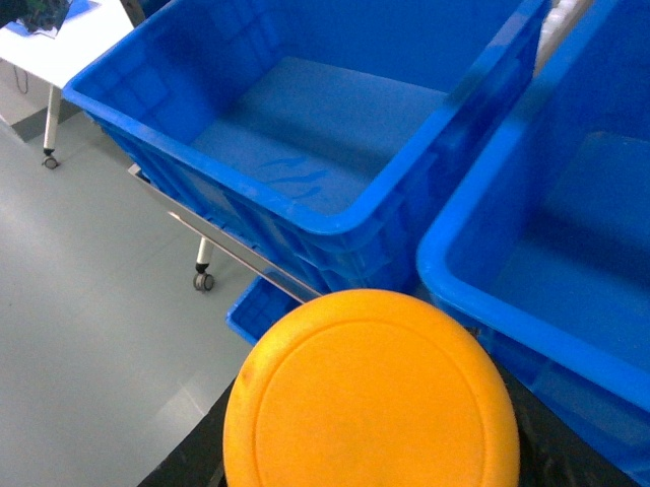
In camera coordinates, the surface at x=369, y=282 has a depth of 12.5 inches.
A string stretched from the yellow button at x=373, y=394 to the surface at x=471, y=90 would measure 10.9 inches.
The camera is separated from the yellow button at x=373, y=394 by 2.6 inches.
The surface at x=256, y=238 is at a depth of 15.6 inches.
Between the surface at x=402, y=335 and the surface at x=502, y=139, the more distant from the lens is the surface at x=502, y=139.
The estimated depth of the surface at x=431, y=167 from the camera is 11.2 inches.
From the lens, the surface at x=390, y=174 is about 10.3 inches away.
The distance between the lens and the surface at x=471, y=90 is 11.2 inches.
